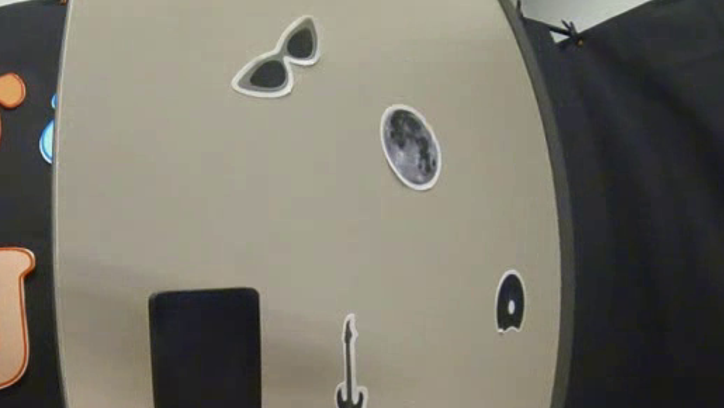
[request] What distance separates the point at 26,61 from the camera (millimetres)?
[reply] 678 mm.
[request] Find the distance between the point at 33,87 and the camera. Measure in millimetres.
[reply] 665 mm.
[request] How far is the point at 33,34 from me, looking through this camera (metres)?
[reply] 0.699 m.
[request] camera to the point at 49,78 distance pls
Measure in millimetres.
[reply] 678 mm.
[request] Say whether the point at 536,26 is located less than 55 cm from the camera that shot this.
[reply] No.
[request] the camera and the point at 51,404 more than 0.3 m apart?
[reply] Yes.
